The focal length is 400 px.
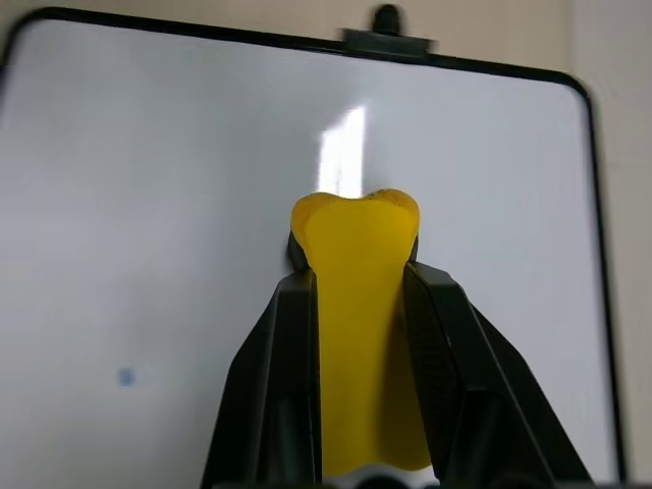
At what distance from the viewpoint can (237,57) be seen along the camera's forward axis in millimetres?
127

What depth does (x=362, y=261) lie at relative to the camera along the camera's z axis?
0.098m

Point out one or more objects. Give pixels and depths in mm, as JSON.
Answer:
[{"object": "yellow eraser", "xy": [357, 294], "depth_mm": 96}]

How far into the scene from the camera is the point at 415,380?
86mm

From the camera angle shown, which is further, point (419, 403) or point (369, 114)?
point (369, 114)

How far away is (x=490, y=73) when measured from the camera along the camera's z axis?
0.137m

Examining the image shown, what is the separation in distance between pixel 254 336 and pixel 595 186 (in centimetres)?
12.2

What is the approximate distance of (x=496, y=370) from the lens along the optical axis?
6.3 centimetres

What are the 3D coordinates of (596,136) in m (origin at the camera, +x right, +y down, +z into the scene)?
(0.097, -0.038, 0.139)

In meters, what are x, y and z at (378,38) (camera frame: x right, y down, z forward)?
(0.020, -0.071, 0.137)

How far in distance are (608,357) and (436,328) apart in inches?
3.22

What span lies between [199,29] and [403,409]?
0.131 m

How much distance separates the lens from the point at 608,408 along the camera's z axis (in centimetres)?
11.4

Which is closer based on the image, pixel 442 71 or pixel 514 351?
pixel 514 351

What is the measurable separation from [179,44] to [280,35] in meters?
0.034

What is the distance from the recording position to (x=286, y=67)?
12.8 centimetres

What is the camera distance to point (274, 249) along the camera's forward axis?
116 mm
